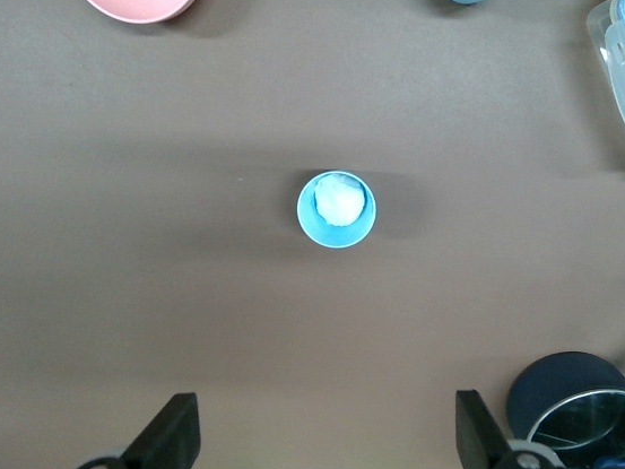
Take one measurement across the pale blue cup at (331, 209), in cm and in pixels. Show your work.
True span ≈ 8.4 cm
Edges: (297, 209), (375, 209)
Span in the image = 375 - 297 = 78 px
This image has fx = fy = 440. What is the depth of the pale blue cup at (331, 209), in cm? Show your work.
Depth = focal length * true span / span in the image = 440 * 8.4 / 78 = 47.4 cm
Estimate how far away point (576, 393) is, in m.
0.483
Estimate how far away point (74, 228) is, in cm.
52.1
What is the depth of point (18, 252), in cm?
53.2
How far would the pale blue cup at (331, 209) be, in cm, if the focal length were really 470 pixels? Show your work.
Depth = focal length * true span / span in the image = 470 * 8.4 / 78 = 50.6 cm
